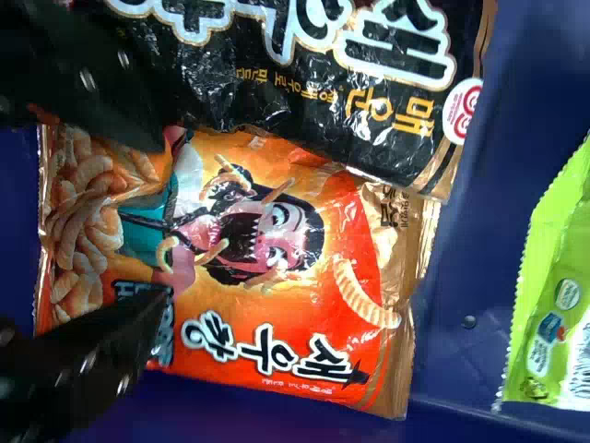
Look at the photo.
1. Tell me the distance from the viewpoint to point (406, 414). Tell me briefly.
Roughly 21.3 centimeters.
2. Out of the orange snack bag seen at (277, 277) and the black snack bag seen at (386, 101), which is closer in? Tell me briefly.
Should be the black snack bag.
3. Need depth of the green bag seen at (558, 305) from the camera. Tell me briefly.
14.9 centimeters, roughly.
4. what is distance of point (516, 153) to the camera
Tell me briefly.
I'd estimate 19.2 centimeters.
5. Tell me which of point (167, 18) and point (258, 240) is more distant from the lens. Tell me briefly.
The more distant is point (258, 240).
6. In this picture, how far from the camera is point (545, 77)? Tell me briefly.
Roughly 18.3 centimeters.
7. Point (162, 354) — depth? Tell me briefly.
19.4 centimeters, roughly.
